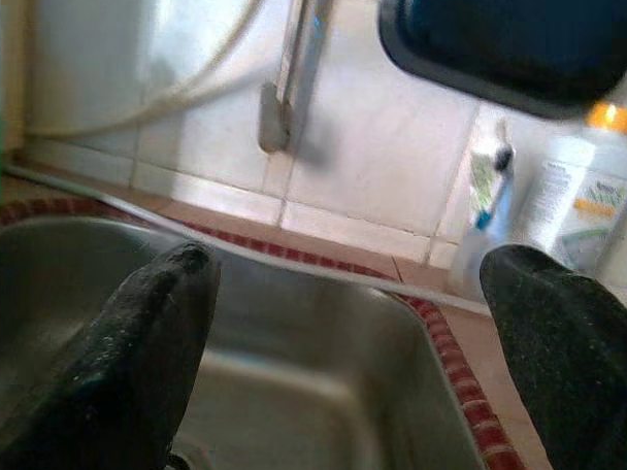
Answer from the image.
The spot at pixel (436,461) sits 29 cm from the camera.
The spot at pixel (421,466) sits 31 cm from the camera.
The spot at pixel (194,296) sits 8 cm from the camera.
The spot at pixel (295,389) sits 46 cm from the camera.
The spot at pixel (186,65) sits 47 cm from the camera.
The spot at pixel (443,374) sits 32 cm from the camera.
